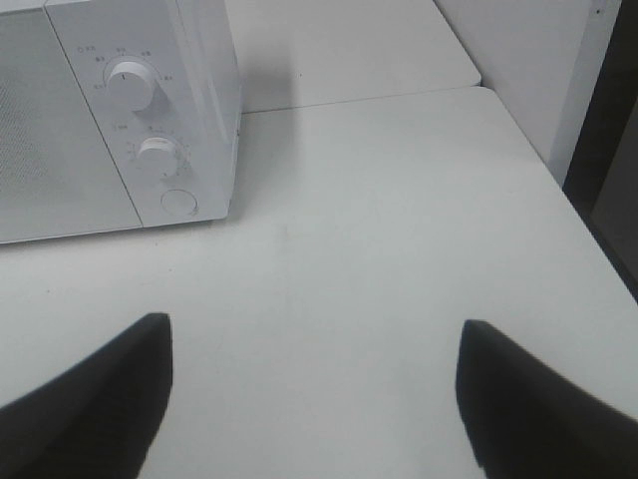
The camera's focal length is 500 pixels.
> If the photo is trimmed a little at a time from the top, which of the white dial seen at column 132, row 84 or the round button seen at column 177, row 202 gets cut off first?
the white dial
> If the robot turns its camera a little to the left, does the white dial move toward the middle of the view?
yes
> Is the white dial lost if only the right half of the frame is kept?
yes
